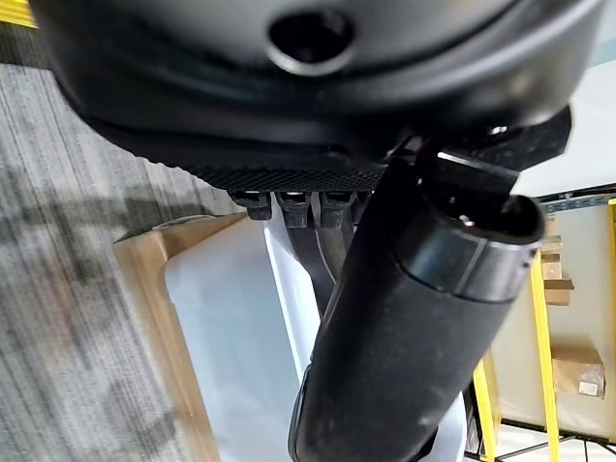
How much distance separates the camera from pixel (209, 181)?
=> Around 10.6 cm.
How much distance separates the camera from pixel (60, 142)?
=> Around 52.0 cm.
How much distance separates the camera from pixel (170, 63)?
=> Around 4.8 cm.
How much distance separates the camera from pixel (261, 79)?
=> Around 5.1 cm.
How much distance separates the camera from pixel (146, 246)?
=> Around 51.2 cm.
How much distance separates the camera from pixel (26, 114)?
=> Around 49.0 cm.
